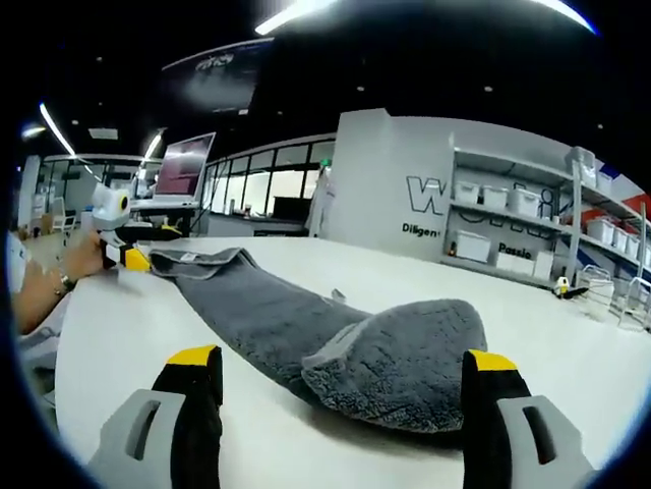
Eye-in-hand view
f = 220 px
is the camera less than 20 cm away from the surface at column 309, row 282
Nope.
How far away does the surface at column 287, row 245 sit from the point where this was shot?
Approximately 83.4 cm.
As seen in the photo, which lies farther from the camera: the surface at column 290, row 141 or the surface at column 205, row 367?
The surface at column 290, row 141.
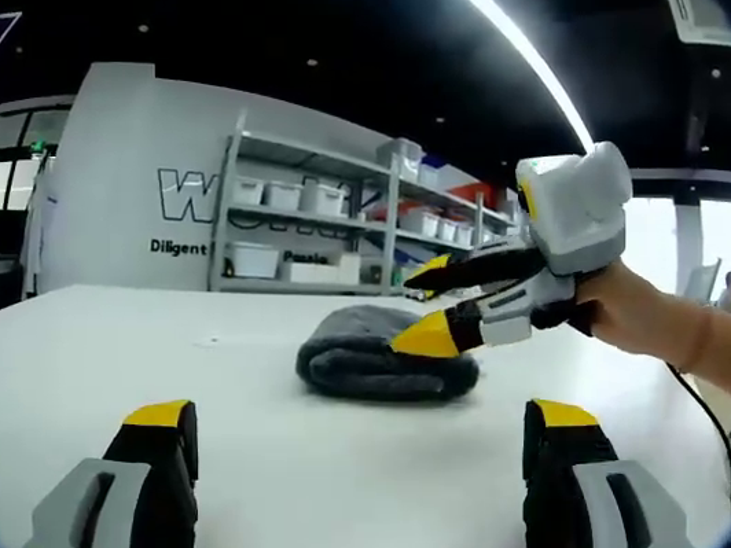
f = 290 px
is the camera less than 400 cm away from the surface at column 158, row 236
Yep.
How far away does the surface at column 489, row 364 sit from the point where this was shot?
Approximately 39.9 cm.
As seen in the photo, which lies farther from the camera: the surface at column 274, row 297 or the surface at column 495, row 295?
The surface at column 274, row 297.
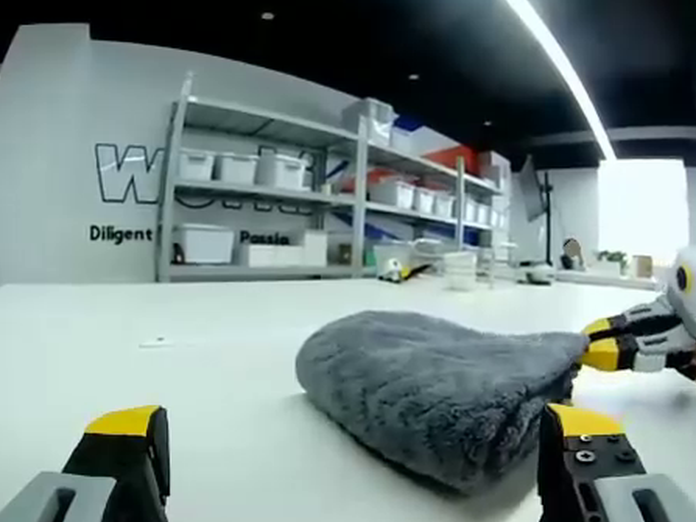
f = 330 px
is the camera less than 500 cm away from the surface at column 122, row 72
Yep.
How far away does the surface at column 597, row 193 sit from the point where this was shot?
Approximately 505.6 cm.
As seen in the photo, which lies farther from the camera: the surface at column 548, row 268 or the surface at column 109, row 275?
The surface at column 109, row 275.
